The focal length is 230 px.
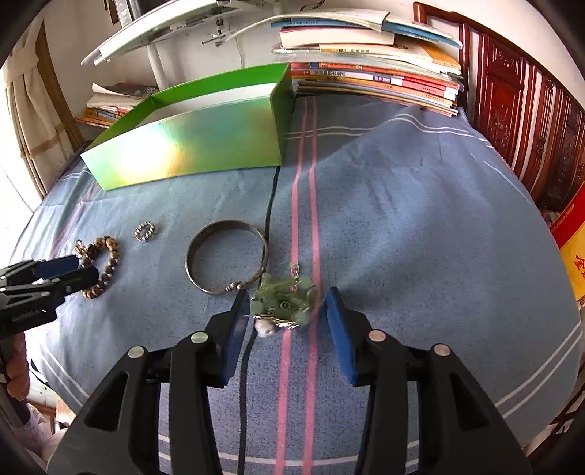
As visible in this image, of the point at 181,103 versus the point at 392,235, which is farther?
the point at 181,103

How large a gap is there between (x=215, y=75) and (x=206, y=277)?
1.098ft

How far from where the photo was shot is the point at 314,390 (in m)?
0.10

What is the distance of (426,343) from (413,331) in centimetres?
1.2

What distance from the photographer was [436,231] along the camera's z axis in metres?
0.15

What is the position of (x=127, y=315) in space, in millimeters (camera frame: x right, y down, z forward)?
(-123, 59, 132)

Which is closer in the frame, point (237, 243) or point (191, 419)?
point (191, 419)

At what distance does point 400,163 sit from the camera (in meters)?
0.20

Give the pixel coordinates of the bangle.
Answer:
(227,261)

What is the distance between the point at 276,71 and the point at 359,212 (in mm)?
279

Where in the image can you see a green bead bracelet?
(285, 298)

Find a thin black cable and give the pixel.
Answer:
[269,208]

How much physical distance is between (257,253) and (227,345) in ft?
0.28

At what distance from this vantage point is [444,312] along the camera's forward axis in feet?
0.36

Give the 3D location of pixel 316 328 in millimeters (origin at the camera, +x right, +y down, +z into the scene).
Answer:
(15, 51, 118)

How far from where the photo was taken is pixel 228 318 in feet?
0.29

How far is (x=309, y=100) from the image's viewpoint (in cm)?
31.2

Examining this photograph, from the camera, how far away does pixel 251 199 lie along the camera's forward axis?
0.19 m

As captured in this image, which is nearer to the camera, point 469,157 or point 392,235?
point 392,235

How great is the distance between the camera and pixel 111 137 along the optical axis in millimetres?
242
